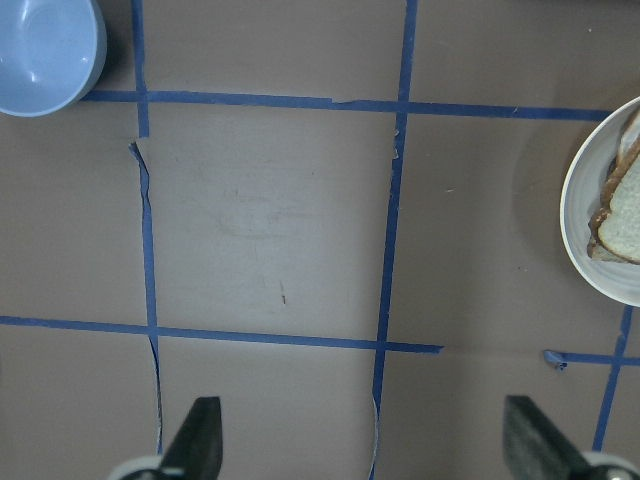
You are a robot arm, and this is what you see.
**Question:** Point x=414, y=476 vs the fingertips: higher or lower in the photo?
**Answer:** Point x=414, y=476 is lower in the photo.

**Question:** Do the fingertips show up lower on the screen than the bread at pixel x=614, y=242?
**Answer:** Yes.

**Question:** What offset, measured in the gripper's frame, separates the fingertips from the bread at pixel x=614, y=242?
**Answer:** Go 248 millimeters right, 28 millimeters up and 263 millimeters forward.

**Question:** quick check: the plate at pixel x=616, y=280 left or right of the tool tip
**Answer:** It's right for the plate at pixel x=616, y=280.

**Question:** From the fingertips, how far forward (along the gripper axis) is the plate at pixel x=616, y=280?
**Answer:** About 279 millimeters, forward only.

